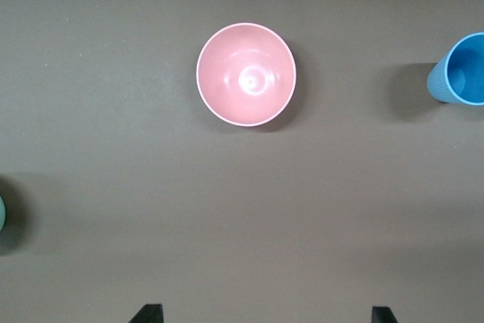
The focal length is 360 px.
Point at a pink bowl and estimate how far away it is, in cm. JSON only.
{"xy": [246, 67], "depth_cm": 51.1}
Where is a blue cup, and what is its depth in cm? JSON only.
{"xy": [476, 74], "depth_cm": 48.1}
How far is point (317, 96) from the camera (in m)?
0.525
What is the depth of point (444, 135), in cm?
52.4
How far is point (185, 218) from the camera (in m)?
0.560
